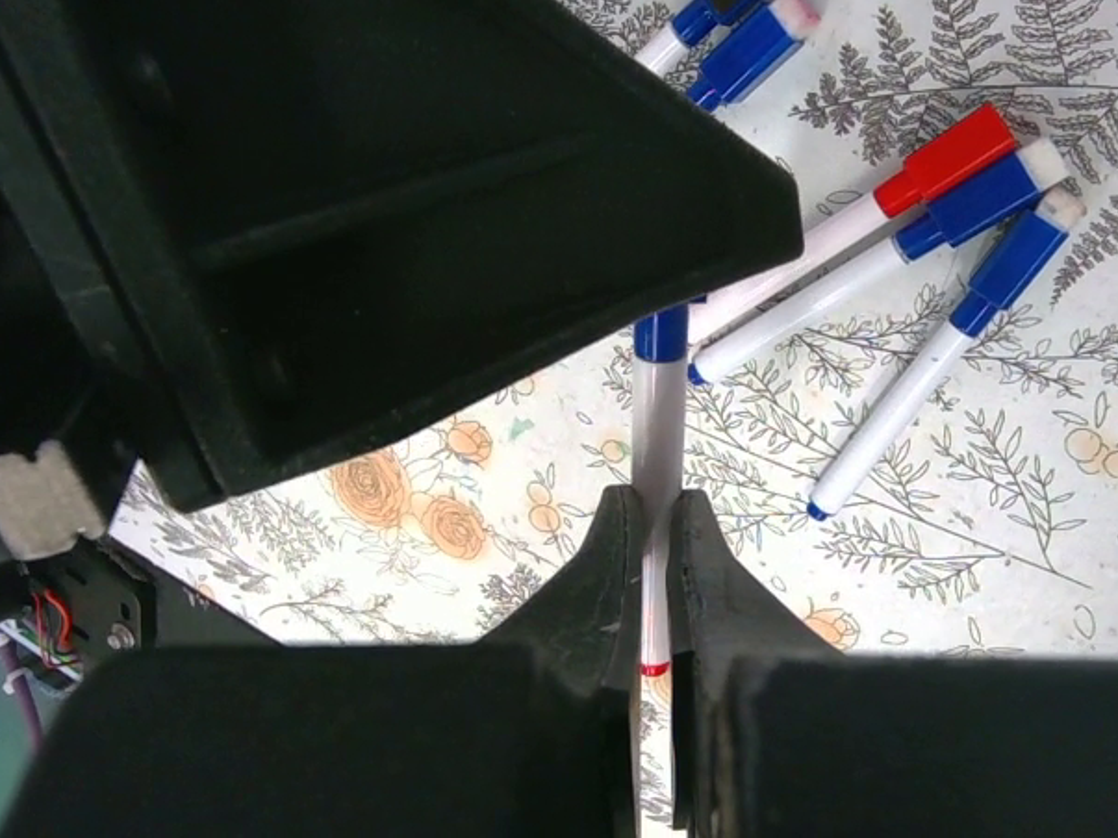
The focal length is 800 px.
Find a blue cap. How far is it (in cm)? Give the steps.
Position in the image: (1015, 262)
Edges: (958, 329), (1070, 196)
Apparent size = √((1070 - 958)² + (329 - 196)²) = 174 px
Physical size ≈ 4.0 cm
Distance = focal length · physical size / apparent size = 800 · 4.0 / 174 = 18.4 cm
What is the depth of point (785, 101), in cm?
21.2
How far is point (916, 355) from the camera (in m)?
0.222
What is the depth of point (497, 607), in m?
0.314
